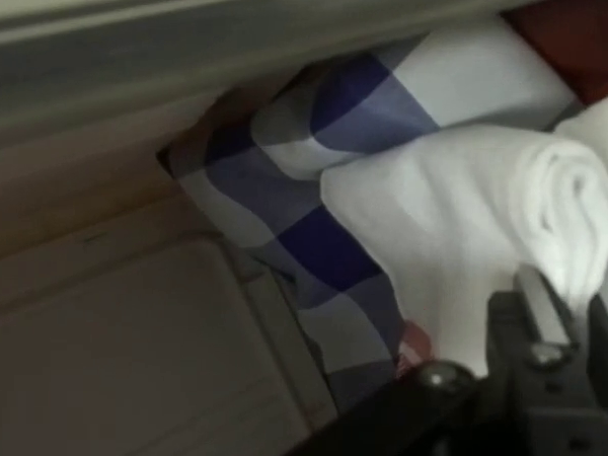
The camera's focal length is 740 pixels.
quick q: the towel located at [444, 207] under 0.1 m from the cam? no
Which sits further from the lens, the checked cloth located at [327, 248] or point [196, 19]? The farther one is the checked cloth located at [327, 248].
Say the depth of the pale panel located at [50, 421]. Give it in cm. It's roughly 37 cm from the lens.
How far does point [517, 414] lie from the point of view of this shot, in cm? That's 11 cm.
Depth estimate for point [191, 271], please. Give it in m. The camera is 0.42 m from point [191, 271].
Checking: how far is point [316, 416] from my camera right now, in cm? Its depth is about 42 cm.
